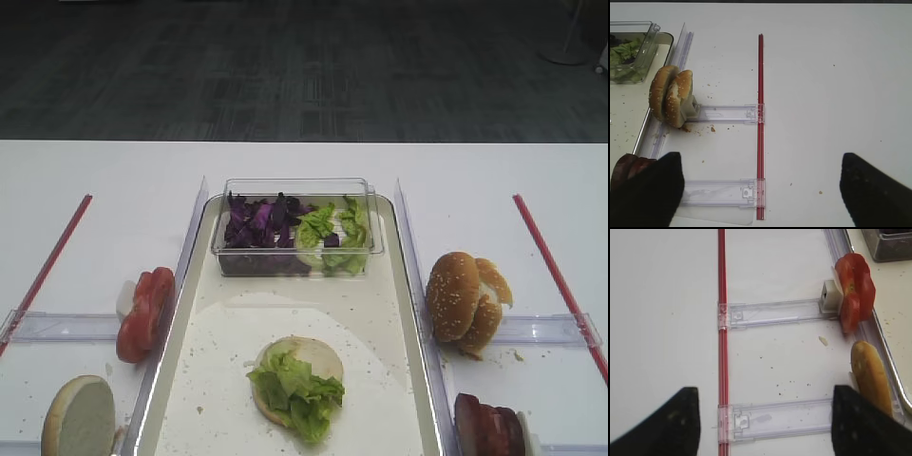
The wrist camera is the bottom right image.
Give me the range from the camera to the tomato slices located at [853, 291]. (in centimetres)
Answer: Approx. 35.1 centimetres.
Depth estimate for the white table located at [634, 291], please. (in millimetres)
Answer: Approx. 439 millimetres.
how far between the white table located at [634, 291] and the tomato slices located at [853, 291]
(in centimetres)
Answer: Approx. 29.1 centimetres.
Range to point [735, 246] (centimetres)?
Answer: Approx. 48.6 centimetres.
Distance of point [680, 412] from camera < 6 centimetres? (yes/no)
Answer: No.
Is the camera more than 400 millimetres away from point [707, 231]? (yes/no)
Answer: Yes.
